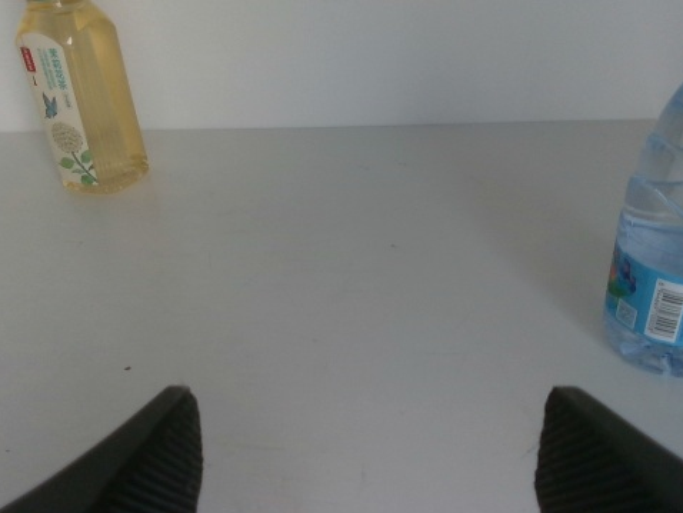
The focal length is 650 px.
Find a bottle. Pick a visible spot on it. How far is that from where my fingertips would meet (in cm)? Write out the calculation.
Where the fingertips would meet: at (373, 428), depth ≈ 11.9 cm
Bottle: at (66, 33), depth ≈ 46.2 cm
Ahead = object depth - fingertip depth = 46.2 - 11.9 = 34.3 cm
Right of the fingertips ≈ -20.0 cm
Down from the fingertips ≈ -19.0 cm
Distance = √(ahead² + right² + down²) = √(34.3² + (-20.0)² + (-19.0)²) = 44.0 cm
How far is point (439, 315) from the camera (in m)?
0.38
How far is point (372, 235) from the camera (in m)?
0.46
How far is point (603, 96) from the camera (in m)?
0.58
